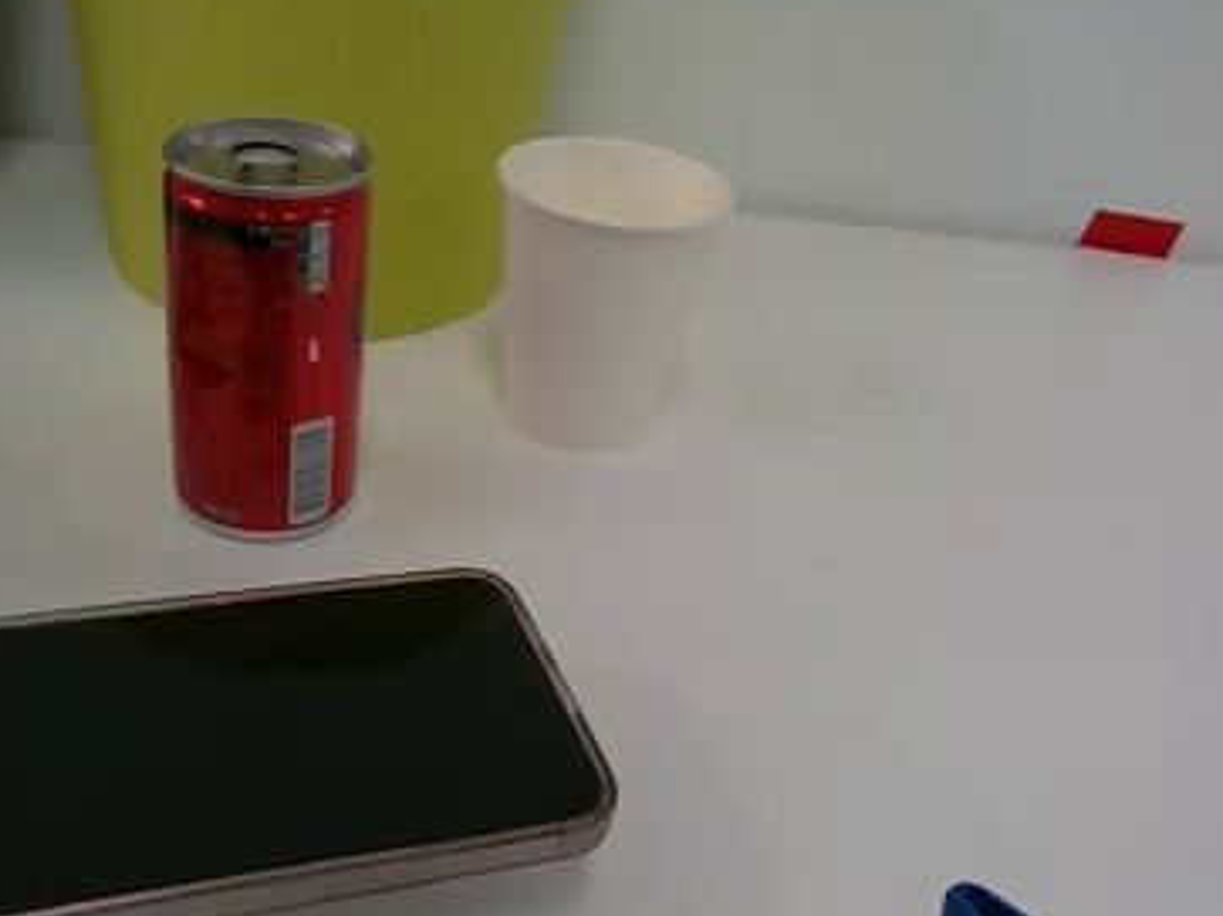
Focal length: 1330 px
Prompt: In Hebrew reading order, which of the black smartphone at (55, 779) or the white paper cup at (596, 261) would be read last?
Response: the black smartphone

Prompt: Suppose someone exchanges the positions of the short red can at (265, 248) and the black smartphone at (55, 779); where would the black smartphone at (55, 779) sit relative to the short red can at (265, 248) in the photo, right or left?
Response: right

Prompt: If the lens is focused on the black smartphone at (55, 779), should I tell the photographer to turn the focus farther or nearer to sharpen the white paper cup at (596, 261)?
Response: farther

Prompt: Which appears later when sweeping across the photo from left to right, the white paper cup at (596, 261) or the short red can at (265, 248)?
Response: the white paper cup

